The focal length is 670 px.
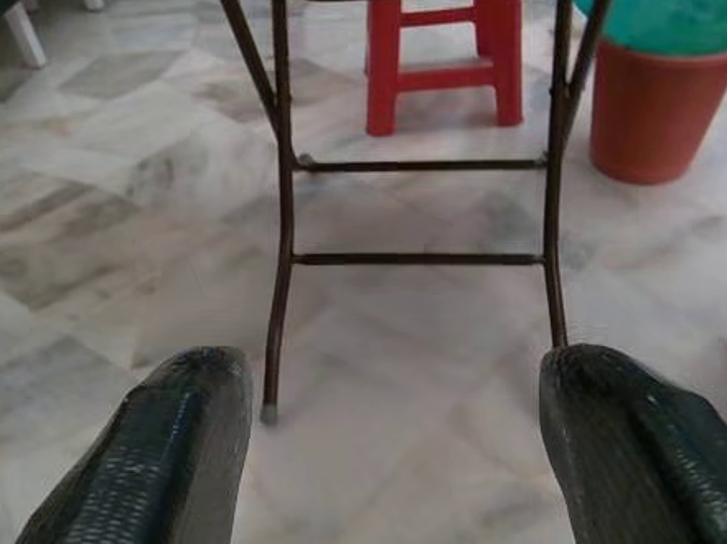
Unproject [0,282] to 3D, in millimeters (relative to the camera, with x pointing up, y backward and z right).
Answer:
(-20, -1212, -665)

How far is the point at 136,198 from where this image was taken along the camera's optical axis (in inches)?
53.39

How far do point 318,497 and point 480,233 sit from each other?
56.1 cm

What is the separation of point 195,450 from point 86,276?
4.052ft

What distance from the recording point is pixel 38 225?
1321 mm

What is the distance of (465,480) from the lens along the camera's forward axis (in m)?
0.867

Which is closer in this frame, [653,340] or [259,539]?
[259,539]

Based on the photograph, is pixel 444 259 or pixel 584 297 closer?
pixel 444 259

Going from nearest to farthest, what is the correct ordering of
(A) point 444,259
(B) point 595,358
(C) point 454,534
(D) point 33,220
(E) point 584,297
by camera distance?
(B) point 595,358
(C) point 454,534
(A) point 444,259
(E) point 584,297
(D) point 33,220

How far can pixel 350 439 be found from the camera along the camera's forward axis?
0.921 m

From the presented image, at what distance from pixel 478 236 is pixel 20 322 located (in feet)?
2.654

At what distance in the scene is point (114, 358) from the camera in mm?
1060

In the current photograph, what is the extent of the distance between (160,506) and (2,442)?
106.4 centimetres

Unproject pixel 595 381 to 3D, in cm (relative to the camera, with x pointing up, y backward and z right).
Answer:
(-1.4, -8.3, 2.9)

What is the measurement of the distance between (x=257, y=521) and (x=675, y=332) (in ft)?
2.203

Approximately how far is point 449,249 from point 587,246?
0.237 metres

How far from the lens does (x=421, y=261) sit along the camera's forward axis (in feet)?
3.100

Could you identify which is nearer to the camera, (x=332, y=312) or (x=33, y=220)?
(x=332, y=312)

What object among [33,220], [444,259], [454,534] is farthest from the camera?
[33,220]

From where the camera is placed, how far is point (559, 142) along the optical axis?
909 millimetres

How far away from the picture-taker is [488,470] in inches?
34.43

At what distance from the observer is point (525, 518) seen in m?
0.825

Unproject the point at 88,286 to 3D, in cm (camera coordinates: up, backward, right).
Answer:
(-2.6, -118.6, -49.2)
